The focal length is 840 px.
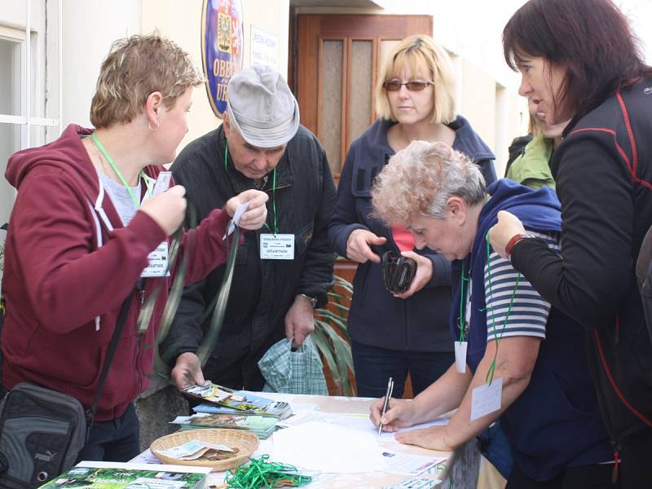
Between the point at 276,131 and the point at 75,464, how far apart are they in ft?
4.71

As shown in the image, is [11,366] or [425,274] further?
[425,274]

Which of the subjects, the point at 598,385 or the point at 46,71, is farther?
the point at 46,71

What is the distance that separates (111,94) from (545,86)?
1.08 metres

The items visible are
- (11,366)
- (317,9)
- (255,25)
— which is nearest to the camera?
(11,366)

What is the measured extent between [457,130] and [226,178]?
966 mm

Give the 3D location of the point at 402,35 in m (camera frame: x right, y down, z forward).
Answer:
(0.58, -1.59, 6.42)

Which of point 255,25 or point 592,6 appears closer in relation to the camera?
point 592,6

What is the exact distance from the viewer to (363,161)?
3414 mm

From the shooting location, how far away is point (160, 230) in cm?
194

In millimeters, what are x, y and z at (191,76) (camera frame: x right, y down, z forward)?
(-359, -448, 2248)

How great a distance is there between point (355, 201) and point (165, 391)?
1093 millimetres

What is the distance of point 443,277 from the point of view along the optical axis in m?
3.10

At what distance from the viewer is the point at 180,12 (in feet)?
12.2

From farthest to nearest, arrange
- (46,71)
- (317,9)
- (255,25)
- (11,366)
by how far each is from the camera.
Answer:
(317,9)
(255,25)
(46,71)
(11,366)

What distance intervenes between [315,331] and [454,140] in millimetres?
1734

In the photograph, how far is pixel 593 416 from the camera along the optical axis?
2.10m

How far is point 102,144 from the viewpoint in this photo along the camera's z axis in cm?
219

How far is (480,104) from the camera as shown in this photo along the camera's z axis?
11.6 m

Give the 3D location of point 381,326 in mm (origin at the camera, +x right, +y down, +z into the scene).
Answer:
(207, 308, 3176)

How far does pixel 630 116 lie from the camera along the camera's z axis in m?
1.70

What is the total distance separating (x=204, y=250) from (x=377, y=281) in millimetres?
836

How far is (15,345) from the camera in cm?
207
